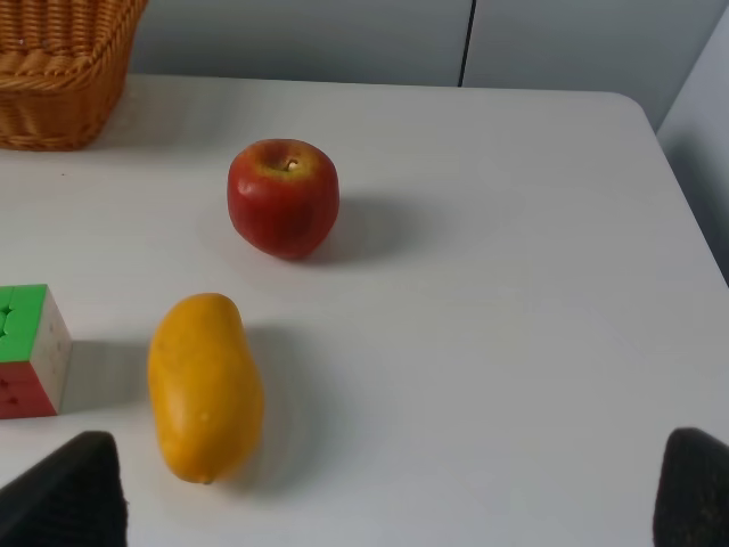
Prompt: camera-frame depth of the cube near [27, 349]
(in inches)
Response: 14.4 in.

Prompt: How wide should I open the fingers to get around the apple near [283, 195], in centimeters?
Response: 7.5 cm.

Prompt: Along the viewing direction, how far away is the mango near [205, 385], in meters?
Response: 0.355 m.

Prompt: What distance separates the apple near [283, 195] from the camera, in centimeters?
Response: 44.9 cm.

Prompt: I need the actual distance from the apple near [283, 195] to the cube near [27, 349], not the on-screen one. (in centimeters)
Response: 17.4 cm.

